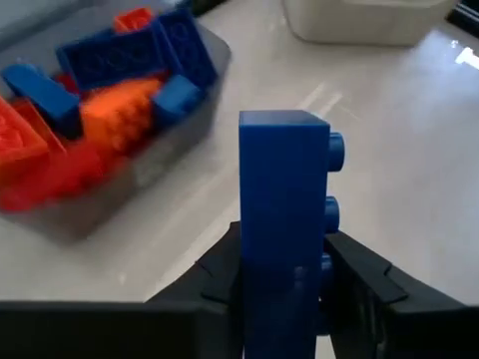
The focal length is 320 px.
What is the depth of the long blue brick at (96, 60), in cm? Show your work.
True size: about 6.7 cm
Opposite edges: (64, 69), (158, 46)
Apparent size = sqrt((158 - 64)^2 + (69 - 46)^2) = 97 px
Distance from the camera = focal length * true size / apparent size = 320 * 6.7 / 97 = 22.1 cm
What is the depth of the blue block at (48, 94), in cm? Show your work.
True size: about 2.2 cm
Opposite edges: (37, 107), (58, 84)
Apparent size = sqrt((58 - 37)^2 + (107 - 84)^2) = 31 px
Distance from the camera = focal length * true size / apparent size = 320 * 2.2 / 31 = 22.7 cm
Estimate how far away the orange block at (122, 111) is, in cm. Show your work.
True size: about 4.4 cm
Opposite edges: (85, 102), (150, 119)
Apparent size = sqrt((150 - 85)^2 + (119 - 102)^2) = 67 px
Distance from the camera = focal length * true size / apparent size = 320 * 4.4 / 67 = 21.0 cm
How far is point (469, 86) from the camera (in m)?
0.388
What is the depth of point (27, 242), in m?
0.240
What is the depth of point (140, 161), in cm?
23.4
